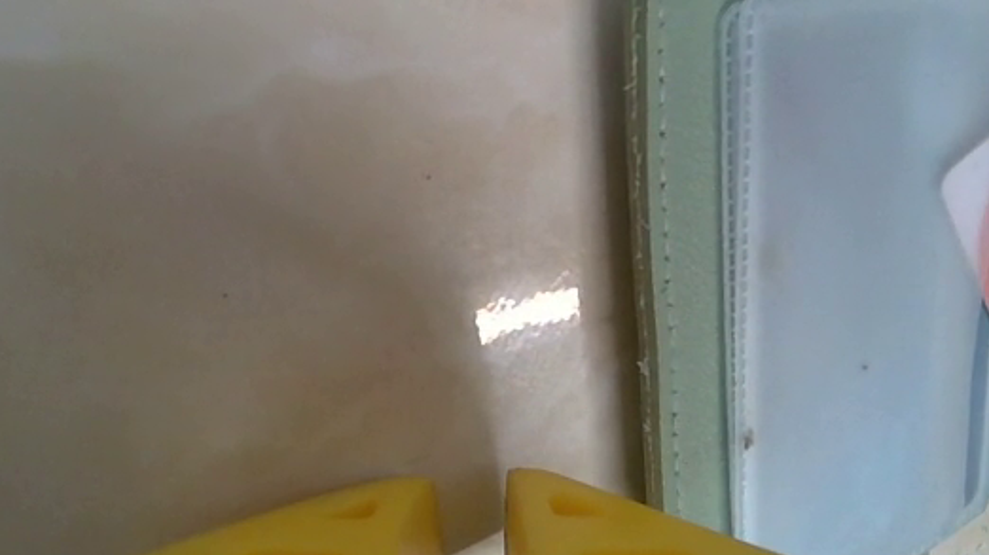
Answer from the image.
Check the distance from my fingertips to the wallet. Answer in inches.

2.2 inches

